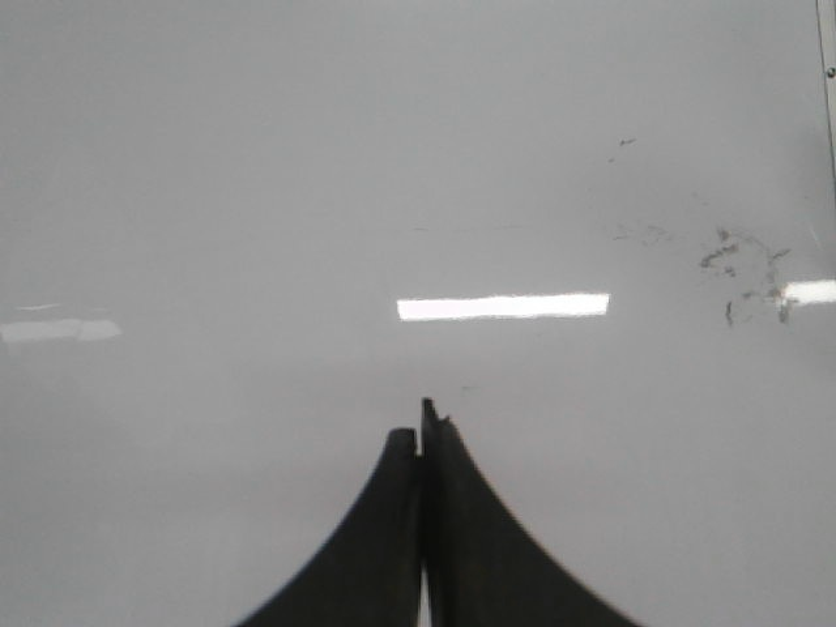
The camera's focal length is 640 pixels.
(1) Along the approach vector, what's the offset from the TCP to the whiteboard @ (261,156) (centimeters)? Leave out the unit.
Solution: 31.7
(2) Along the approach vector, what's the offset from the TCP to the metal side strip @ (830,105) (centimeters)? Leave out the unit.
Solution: 31.3
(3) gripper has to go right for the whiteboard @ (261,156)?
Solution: No.
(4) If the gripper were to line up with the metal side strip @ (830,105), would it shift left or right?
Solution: right
